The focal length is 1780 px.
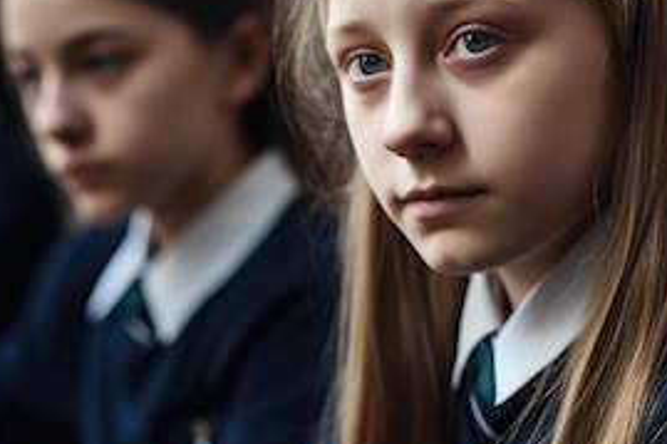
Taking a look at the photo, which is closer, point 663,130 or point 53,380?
point 663,130

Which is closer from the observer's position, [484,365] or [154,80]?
[484,365]

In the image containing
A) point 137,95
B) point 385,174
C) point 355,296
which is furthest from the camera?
point 137,95

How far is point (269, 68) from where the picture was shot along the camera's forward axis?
1589 millimetres

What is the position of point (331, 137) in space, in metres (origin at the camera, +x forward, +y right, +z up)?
(1.27, 0.00, 0.06)

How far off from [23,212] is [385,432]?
108 centimetres

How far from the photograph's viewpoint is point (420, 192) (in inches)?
40.3

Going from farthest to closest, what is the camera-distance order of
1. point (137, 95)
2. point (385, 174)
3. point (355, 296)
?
point (137, 95) > point (355, 296) > point (385, 174)

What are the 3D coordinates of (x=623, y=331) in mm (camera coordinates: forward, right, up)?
(1049, 171, -65)

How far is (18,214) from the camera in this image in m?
2.19

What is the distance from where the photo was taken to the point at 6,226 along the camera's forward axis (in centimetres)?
218

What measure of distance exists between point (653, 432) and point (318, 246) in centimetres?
45

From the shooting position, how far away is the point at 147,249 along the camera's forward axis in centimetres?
164

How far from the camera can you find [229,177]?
1.59 meters

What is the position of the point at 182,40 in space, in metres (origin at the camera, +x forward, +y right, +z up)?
(1.54, -0.13, 0.16)

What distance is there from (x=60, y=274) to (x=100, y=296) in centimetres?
14

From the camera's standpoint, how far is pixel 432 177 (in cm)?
102

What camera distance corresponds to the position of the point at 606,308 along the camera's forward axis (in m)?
1.05

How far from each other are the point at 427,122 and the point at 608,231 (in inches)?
5.7

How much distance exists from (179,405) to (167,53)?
0.97ft

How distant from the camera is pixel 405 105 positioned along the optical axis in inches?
39.7

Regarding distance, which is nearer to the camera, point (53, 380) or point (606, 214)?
point (606, 214)

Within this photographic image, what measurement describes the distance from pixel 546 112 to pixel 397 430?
0.29 meters
